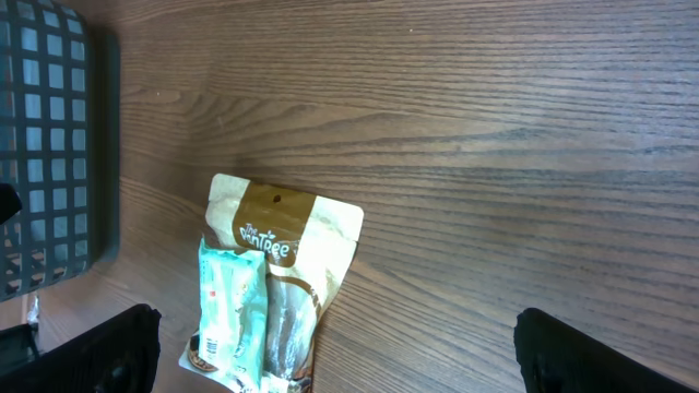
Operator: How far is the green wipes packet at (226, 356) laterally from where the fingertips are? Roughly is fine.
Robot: Left: 11 cm.
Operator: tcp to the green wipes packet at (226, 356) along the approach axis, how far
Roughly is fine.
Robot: 16 cm.
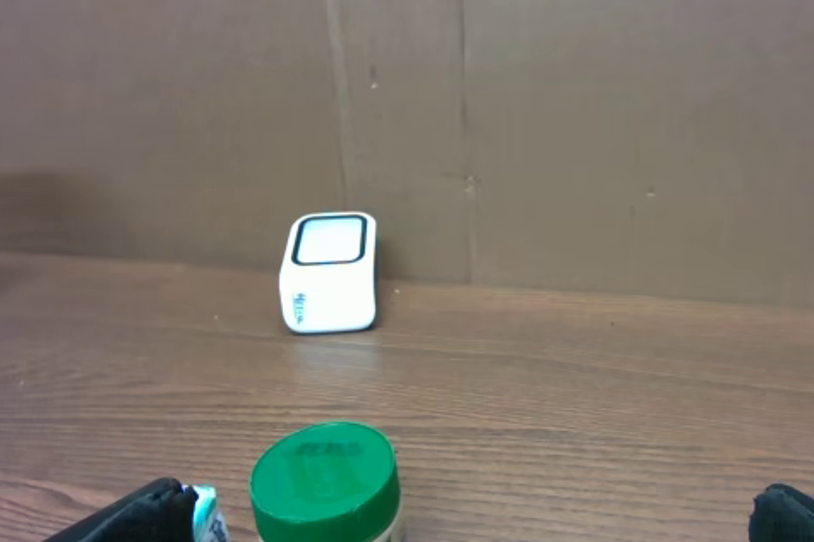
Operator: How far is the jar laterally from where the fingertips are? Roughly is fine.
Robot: Left: 7 cm.
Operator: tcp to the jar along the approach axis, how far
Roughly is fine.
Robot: 12 cm.
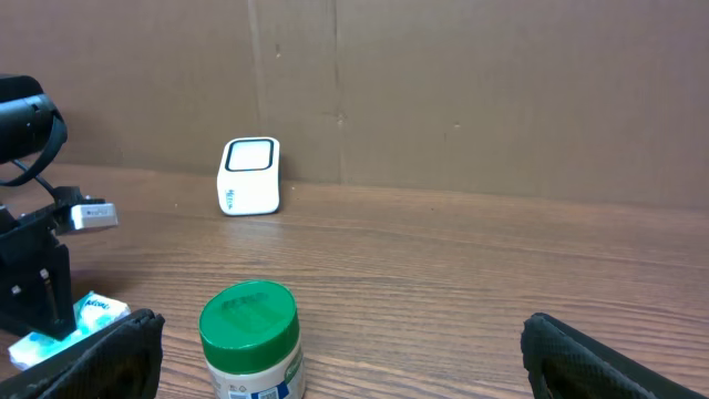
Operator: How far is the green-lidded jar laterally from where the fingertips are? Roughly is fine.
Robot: Left: 7 cm.
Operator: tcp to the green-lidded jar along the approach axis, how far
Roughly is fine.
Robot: 10 cm.
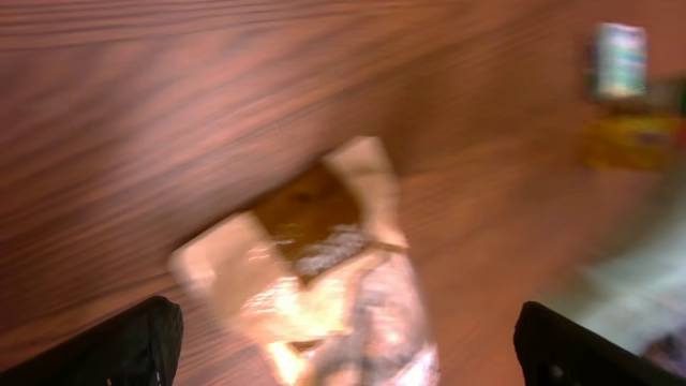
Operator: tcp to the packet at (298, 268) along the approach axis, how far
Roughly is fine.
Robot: 9 cm.
